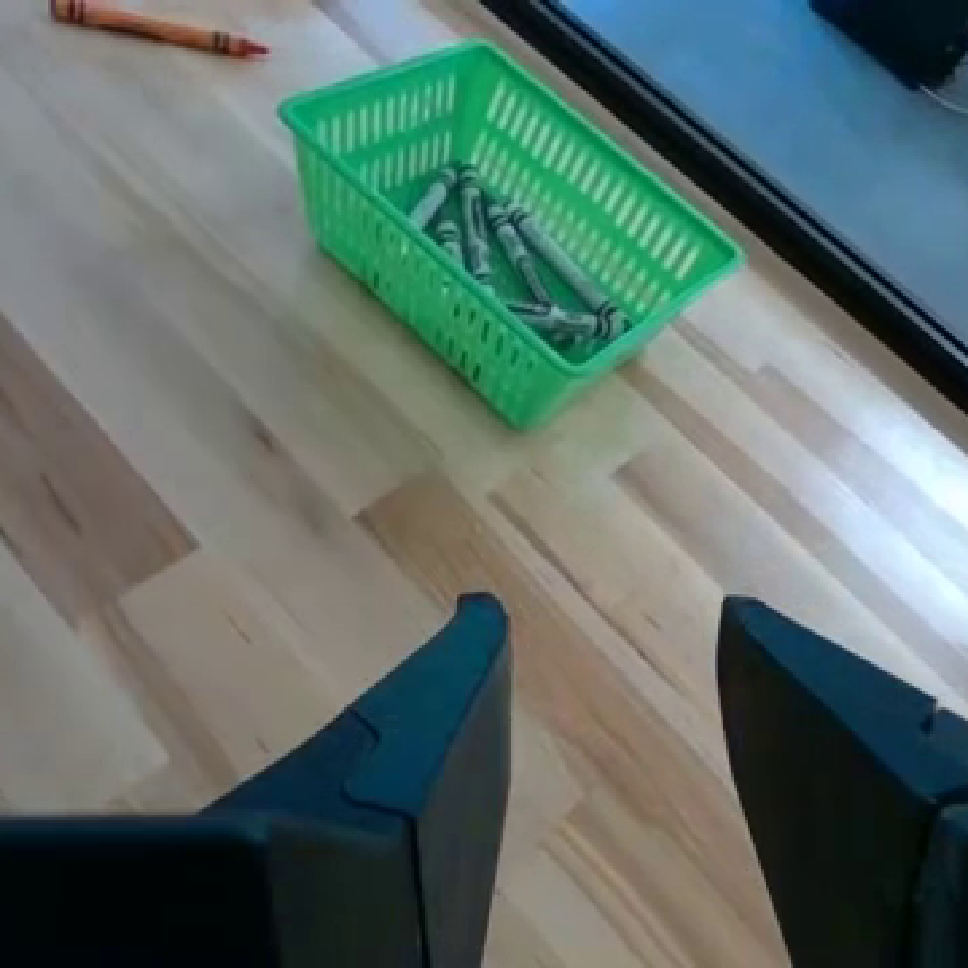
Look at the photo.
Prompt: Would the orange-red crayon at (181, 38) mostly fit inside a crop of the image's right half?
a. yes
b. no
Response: b

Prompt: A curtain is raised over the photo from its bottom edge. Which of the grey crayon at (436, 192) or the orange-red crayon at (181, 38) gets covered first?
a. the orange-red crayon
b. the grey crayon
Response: b

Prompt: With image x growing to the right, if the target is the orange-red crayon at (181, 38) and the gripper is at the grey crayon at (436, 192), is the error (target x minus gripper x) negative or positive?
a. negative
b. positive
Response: a

